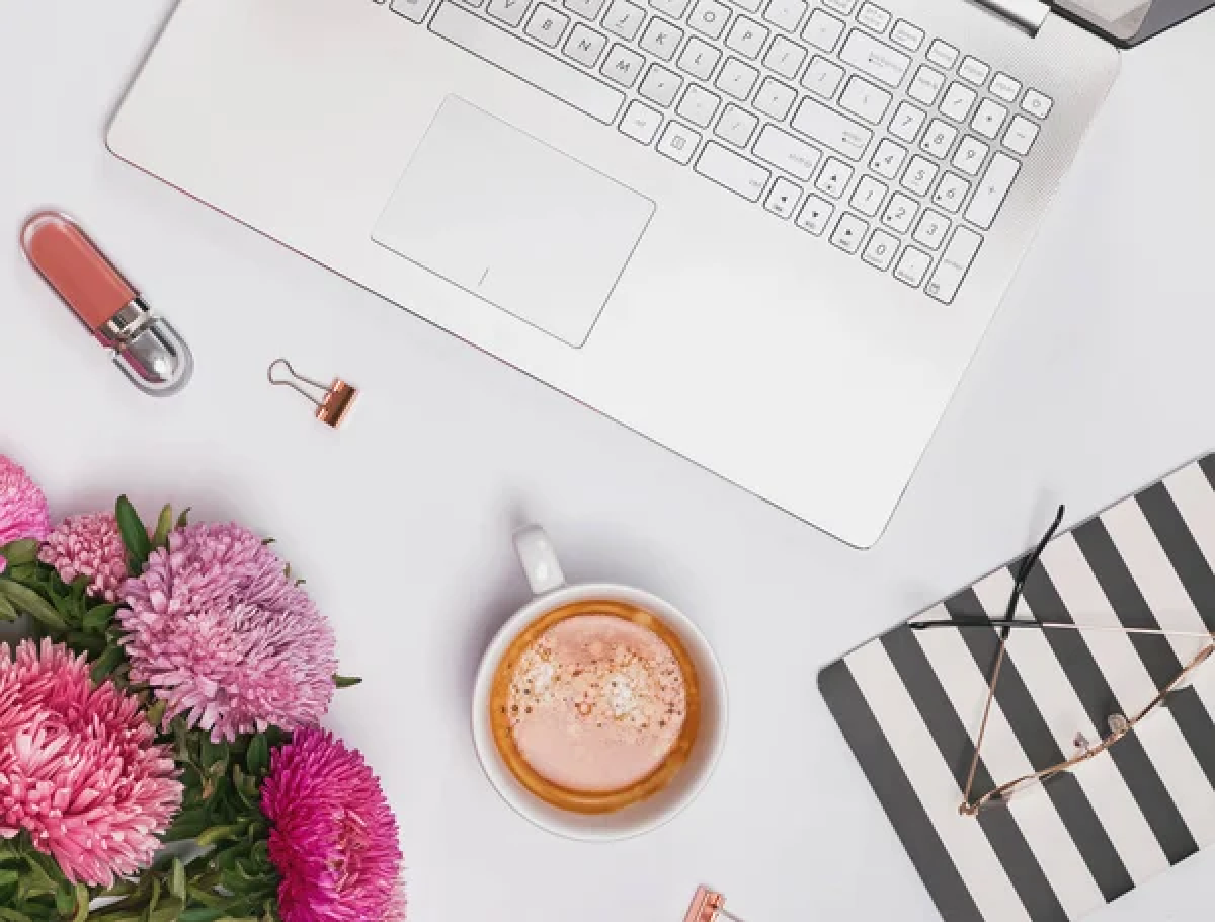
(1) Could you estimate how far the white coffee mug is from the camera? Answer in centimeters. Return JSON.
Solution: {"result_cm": 67.2}
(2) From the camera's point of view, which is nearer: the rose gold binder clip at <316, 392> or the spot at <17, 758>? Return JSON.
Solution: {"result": "spot at <17, 758>"}
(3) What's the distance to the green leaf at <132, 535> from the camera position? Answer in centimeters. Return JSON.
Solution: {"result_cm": 65.7}
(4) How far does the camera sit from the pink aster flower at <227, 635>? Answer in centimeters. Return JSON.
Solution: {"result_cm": 62.2}
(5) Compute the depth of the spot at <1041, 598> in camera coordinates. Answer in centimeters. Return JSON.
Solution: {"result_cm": 70.6}
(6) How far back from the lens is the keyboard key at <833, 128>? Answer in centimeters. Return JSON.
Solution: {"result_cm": 67.6}
